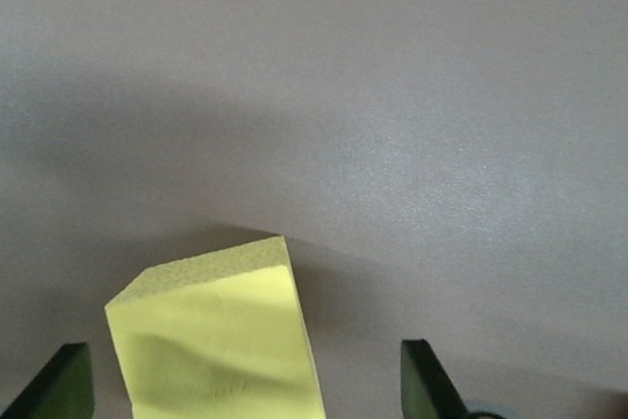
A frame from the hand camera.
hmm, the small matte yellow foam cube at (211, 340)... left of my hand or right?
Left.
